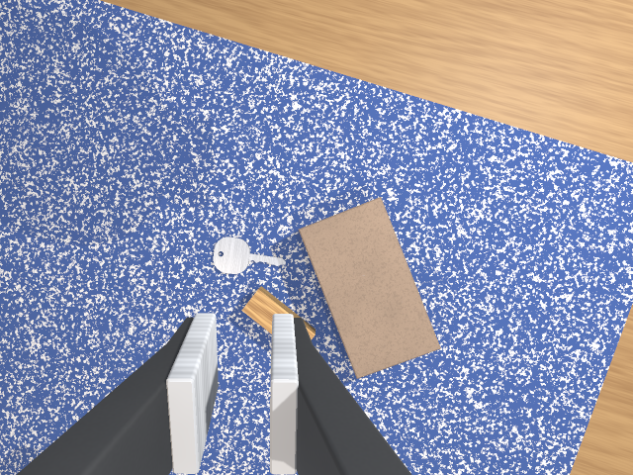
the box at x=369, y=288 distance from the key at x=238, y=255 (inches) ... 3.9
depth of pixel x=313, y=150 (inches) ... 12.0
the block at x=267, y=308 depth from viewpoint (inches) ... 11.3
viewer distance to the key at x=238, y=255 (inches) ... 11.9
